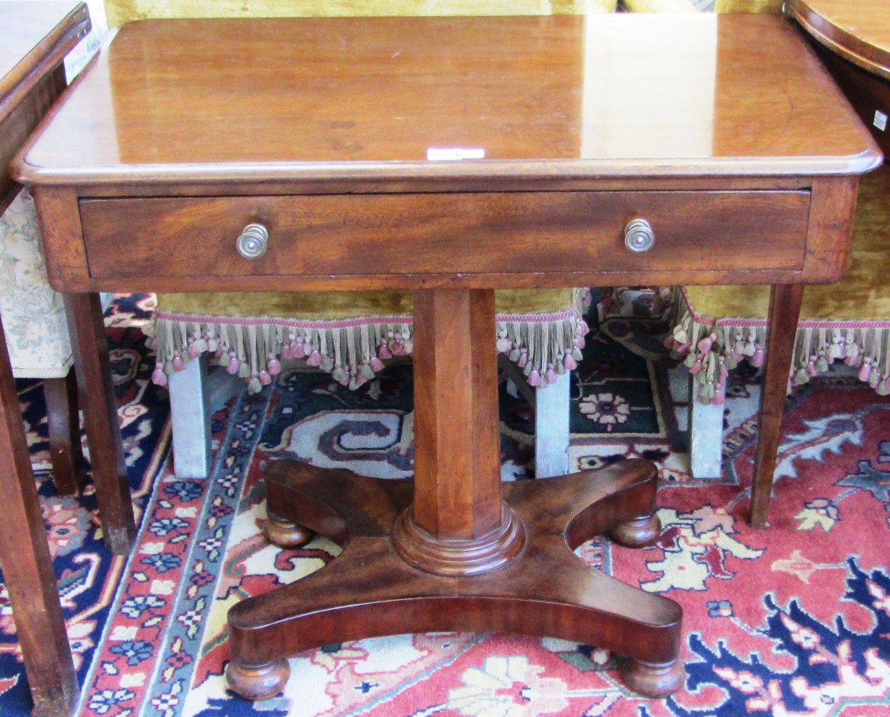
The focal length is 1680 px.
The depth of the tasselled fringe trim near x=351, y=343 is 227 cm.
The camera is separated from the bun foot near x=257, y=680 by 203 cm.
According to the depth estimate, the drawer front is 172 cm from the camera.
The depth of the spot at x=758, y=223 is 170 cm.
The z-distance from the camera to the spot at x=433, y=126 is 177 cm.
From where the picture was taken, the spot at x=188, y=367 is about 235 cm away.
